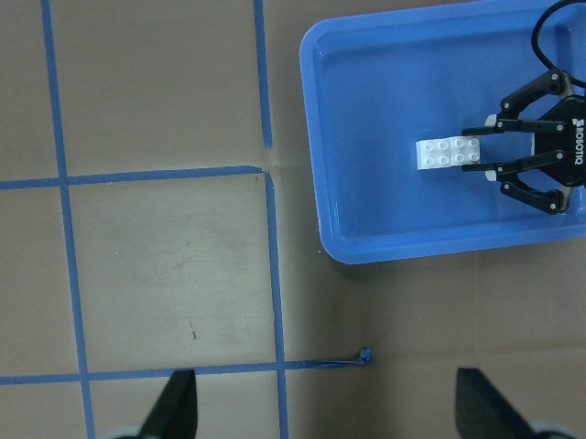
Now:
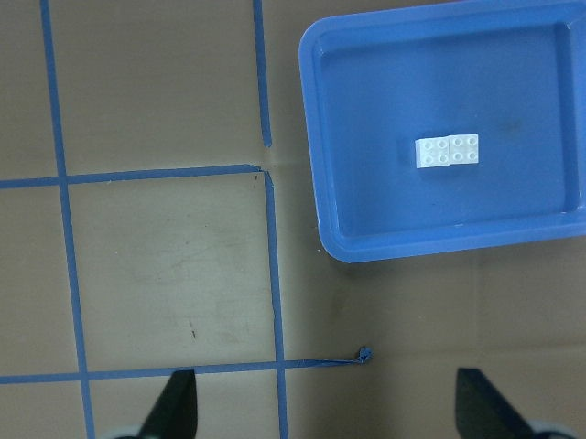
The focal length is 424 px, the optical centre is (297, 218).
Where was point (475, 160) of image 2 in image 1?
[477, 161]
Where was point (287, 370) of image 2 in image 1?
[287, 371]
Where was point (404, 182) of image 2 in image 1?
[404, 183]
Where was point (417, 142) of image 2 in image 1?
[417, 143]
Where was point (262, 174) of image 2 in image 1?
[262, 175]
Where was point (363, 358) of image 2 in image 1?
[364, 360]
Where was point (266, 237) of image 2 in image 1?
[267, 238]
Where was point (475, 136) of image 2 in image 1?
[477, 138]
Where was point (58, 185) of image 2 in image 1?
[58, 186]
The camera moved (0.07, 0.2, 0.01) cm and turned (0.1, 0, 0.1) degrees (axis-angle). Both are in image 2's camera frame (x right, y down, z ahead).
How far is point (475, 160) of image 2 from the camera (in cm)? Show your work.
Same point in image 1: (477, 161)
Lens distortion: small
Without the rotation = (477, 161) rotated by (-0.1, 0, -0.1) degrees = (477, 161)
Disparity in x = 477 − 475 = 2 px, too small to triangulate
Estimated depth ≈ 47.5 cm
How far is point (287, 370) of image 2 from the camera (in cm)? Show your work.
Same point in image 1: (287, 371)
Lens distortion: small
Without the rotation = (287, 371) rotated by (-0.1, 0, -0.1) degrees = (287, 372)
Disparity in y = 372 − 370 = 2 px, too small to triangulate
Estimated depth ≈ 52.0 cm
